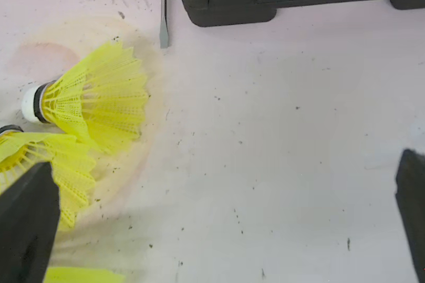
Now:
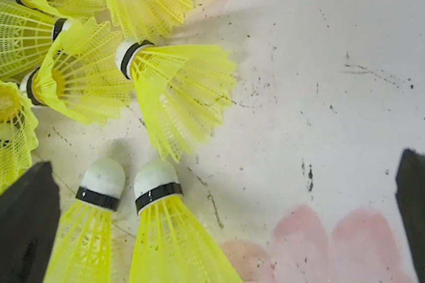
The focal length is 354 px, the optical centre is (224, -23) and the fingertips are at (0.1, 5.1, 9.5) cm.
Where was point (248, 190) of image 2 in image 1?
out of view
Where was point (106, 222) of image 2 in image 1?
out of view
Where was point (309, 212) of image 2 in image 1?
out of view
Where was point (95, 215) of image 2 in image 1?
out of view
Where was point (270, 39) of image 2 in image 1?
[176, 251]
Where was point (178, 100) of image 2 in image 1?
out of view
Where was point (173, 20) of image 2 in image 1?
[61, 222]
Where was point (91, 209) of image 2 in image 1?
out of view
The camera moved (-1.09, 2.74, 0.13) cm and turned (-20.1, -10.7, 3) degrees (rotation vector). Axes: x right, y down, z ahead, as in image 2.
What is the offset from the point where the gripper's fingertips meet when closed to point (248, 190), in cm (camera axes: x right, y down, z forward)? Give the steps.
Same point in image 1: out of view, so can't triangulate
Depth: about 20.6 cm
Right of the camera: about 1.4 cm
Down from the camera: about 11.6 cm
Offset = (right, down, depth) - fingertips = (1.4, 11.6, 20.6) - (0.1, 5.1, 9.5) = (1.3, 6.5, 11.1) cm
If I closed now, would that point be between the fingertips? no
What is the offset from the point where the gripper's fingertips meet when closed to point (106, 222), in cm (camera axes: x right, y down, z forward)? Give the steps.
Same point in image 1: out of view, so can't triangulate
Depth: about 19.7 cm
Right of the camera: about -6.6 cm
Down from the camera: about 12.8 cm
Offset = (right, down, depth) - fingertips = (-6.6, 12.8, 19.7) - (0.1, 5.1, 9.5) = (-6.7, 7.7, 10.2) cm
If I closed now, would that point be between the fingertips? no
